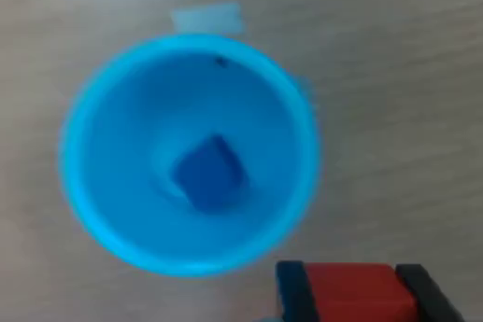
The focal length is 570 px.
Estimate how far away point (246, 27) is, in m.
0.29
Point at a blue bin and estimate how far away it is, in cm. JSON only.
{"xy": [176, 92], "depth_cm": 28.6}
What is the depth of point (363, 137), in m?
0.29
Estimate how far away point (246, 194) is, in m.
0.28
